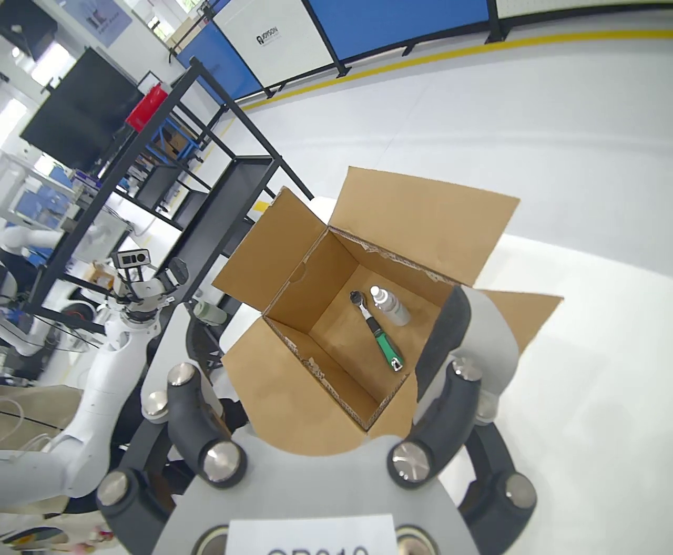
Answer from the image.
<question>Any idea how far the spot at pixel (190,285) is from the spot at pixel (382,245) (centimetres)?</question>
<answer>about 71.1 cm</answer>
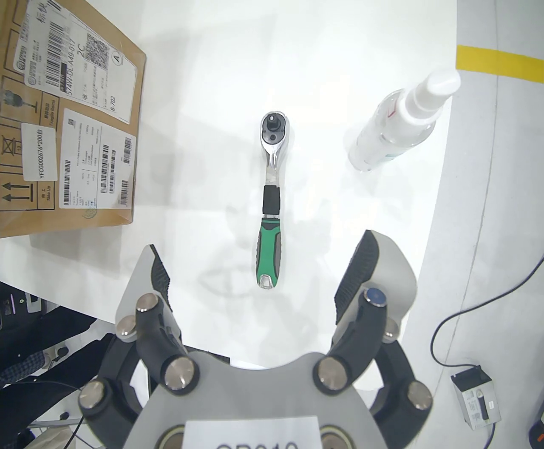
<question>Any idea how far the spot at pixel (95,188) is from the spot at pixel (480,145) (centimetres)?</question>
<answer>about 116.0 cm</answer>
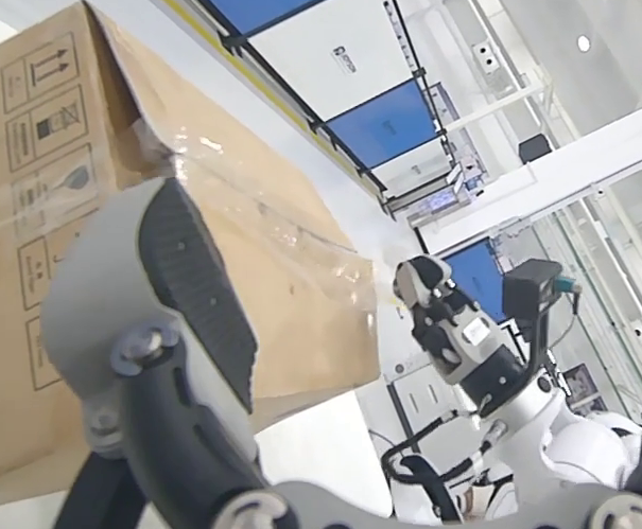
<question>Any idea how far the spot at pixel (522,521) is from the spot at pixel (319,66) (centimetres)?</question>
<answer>about 399.1 cm</answer>
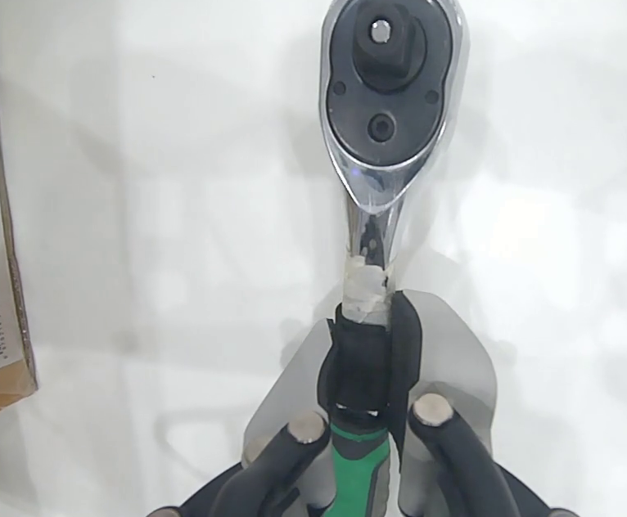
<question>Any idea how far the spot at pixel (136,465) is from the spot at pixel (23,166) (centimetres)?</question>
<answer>about 14.8 cm</answer>
